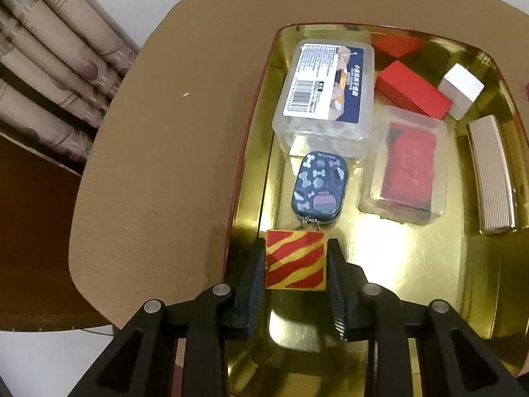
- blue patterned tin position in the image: (321, 186)
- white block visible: Yes.
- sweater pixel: Not in this picture.
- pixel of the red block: (411, 89)
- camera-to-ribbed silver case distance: 11.6 cm.
